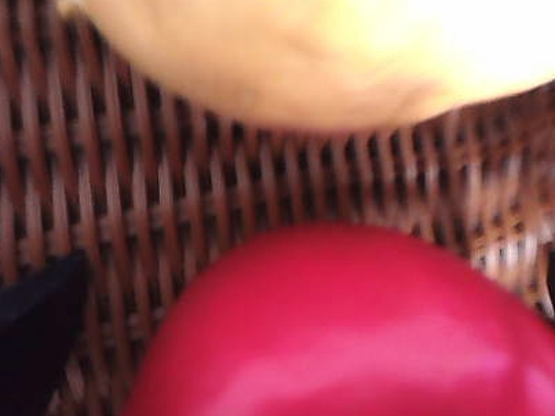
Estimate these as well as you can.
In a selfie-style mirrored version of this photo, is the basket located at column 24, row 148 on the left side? no
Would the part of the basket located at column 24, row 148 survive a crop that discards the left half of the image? no
